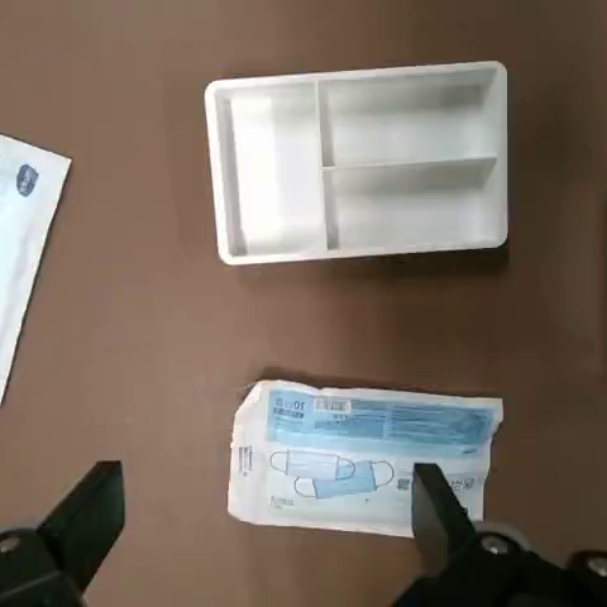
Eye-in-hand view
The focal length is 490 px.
The side offset from the fingertips to the blue-white printed packet at [321, 458] works out to 1.0 in right.
The along-axis distance from the fingertips to the blue-white printed packet at [321, 458] works out to 10.9 in.
